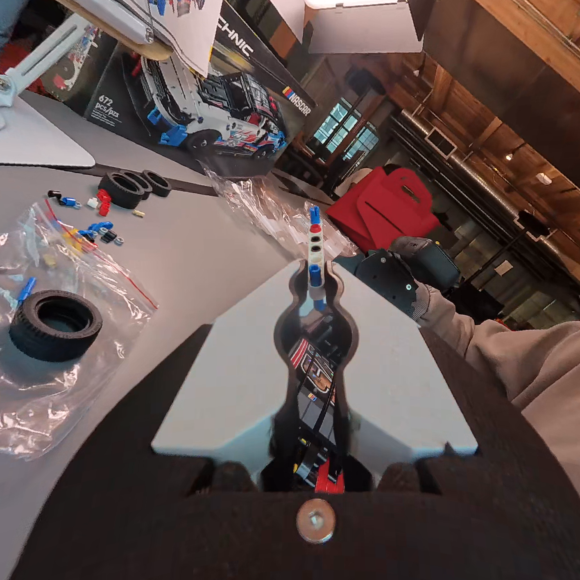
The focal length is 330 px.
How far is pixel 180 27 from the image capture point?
0.427m

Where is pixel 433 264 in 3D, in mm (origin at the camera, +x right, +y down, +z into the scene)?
(120, -21, 263)

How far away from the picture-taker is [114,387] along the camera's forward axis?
22.8 centimetres

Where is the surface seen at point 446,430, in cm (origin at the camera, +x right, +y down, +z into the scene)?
(3.2, 2.9, 6.4)

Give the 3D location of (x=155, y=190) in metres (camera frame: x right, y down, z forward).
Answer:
(-0.186, -0.141, 0.490)

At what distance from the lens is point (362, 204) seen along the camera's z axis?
112.9 centimetres

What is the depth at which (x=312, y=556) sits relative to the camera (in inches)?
1.81

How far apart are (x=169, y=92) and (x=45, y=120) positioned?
0.644 feet

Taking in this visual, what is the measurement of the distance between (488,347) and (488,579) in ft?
1.605

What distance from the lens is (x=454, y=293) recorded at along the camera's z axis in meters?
4.576

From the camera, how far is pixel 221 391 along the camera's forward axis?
7.7 centimetres

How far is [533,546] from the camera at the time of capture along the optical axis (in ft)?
0.154

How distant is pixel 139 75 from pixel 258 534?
630mm

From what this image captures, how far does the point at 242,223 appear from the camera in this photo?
649mm

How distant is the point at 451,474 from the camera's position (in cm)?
5.7
